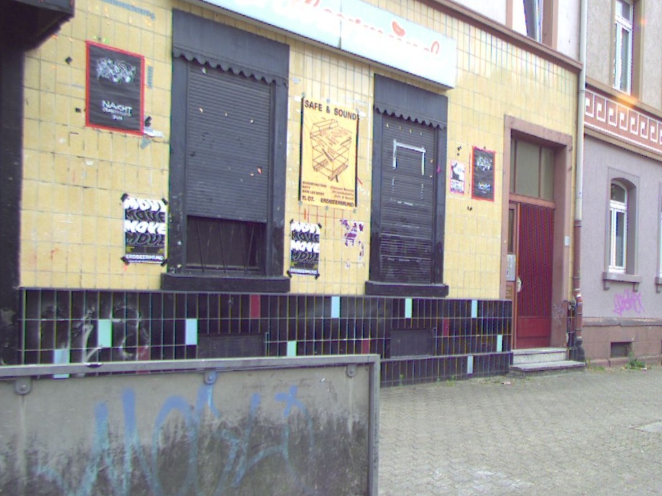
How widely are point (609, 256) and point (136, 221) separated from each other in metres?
9.01

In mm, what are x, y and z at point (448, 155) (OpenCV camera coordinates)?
(1652, -1229, 9568)

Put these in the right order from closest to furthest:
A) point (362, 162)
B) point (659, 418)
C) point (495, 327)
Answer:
point (659, 418), point (362, 162), point (495, 327)

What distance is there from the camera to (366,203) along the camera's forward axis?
8.59 m

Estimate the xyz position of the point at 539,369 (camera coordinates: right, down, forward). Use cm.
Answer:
(319, 179, 1016)

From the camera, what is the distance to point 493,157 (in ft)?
33.6

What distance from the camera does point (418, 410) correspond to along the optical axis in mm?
7220

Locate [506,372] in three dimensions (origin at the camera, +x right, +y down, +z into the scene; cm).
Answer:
(267, 181, 1008)

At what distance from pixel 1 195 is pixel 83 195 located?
677 millimetres

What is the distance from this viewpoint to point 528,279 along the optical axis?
36.3 ft

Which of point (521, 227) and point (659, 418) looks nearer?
point (659, 418)

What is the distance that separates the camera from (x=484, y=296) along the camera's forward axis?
9858 mm

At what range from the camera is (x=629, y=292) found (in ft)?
42.2

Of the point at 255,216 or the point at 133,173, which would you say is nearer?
the point at 133,173

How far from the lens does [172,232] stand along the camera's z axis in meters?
6.96

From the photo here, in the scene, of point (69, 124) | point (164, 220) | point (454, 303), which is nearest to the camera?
point (69, 124)

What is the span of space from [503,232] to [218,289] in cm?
501

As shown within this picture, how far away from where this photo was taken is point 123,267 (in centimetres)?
665

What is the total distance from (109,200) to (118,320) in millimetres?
1080

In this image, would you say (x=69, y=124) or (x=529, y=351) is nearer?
(x=69, y=124)

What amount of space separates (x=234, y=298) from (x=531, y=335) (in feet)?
19.4

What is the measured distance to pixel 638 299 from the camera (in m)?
13.1

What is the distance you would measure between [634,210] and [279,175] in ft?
27.9
